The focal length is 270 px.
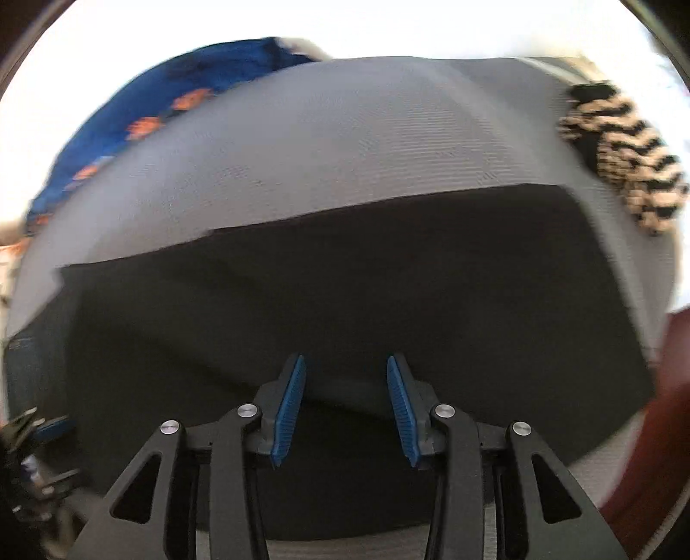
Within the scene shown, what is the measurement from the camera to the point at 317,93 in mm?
249

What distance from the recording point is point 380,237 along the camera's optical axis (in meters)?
0.15

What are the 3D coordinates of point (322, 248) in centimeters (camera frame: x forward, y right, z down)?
(14.9, -1.3, -2.4)

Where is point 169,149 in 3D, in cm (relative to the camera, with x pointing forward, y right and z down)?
(25.3, -22.6, -18.4)

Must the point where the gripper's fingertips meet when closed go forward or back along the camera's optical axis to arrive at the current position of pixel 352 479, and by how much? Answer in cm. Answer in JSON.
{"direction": "back", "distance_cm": 3.0}

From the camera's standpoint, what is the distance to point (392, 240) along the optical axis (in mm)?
147

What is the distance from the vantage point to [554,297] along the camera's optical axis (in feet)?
0.39

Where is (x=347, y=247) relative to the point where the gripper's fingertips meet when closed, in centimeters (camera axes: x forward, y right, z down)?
(1.8, 0.0, -6.1)

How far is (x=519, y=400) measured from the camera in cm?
10.0

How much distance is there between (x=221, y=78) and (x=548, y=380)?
0.49 metres

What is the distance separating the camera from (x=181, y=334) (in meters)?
0.14

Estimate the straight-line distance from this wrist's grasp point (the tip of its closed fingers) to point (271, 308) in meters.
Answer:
0.05

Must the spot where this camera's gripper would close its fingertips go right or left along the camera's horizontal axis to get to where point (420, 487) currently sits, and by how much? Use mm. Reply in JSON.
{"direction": "right", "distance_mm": 33}

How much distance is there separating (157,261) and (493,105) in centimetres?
39.1

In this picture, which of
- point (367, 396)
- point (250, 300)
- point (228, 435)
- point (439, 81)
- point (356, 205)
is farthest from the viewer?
point (439, 81)

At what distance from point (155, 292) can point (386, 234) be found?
15.8cm

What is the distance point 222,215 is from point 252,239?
5.1cm

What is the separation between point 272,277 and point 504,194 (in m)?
0.16

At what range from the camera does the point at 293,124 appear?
0.22 m

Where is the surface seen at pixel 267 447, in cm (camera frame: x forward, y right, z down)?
(6.2, -2.1, 4.3)

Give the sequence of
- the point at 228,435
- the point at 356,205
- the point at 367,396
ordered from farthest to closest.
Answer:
the point at 356,205 > the point at 367,396 > the point at 228,435

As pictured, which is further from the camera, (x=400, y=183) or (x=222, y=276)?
(x=400, y=183)

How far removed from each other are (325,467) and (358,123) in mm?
260

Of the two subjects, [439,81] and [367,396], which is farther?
[439,81]

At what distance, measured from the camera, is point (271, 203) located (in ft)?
0.59

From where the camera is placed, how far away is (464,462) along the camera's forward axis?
5.2 cm

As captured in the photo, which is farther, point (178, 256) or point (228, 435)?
point (178, 256)
